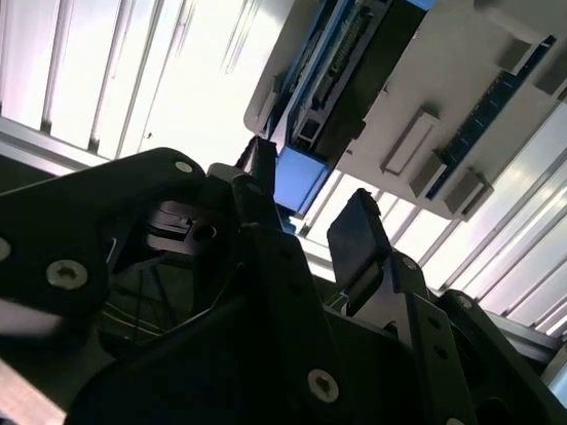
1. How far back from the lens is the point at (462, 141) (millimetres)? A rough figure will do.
Approximately 308 millimetres.
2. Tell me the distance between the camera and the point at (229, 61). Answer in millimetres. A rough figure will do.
Close to 304 millimetres.
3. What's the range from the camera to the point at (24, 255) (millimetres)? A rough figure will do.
About 63 millimetres from the camera.
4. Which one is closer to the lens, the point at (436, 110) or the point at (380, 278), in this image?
The nearer one is the point at (380, 278).
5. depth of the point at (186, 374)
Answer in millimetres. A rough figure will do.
Close to 65 millimetres.
